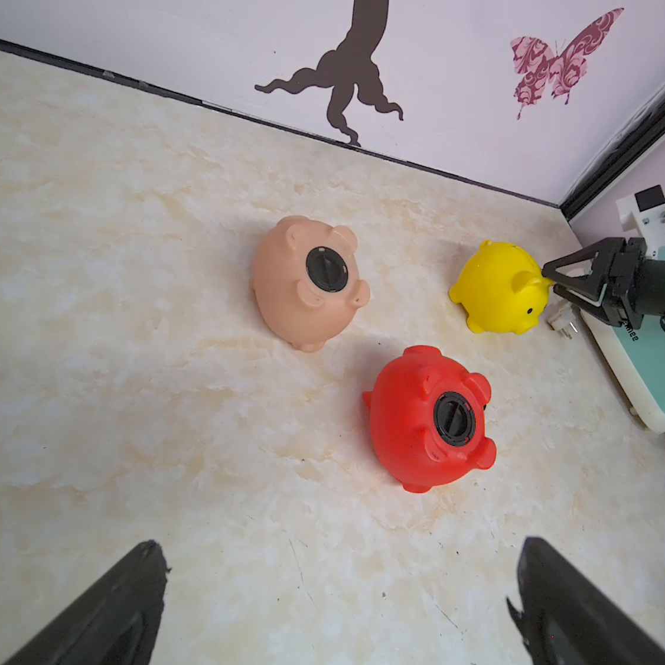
Operator: Width of the peach-pink piggy bank seen at (311, 291) greater than 0.05 m? Yes or no?
Robot: yes
Operator: Of the yellow piggy bank seen at (500, 291) and the peach-pink piggy bank seen at (311, 291), which is a longer way from the camera?
Robot: yellow piggy bank
Operator: The yellow piggy bank seen at (500, 291): how wide (metres)? Just the number.
Robot: 0.108
Operator: i need the depth for the red piggy bank seen at (425, 402)
Report lengths in metres. Just the number.
Robot: 0.328
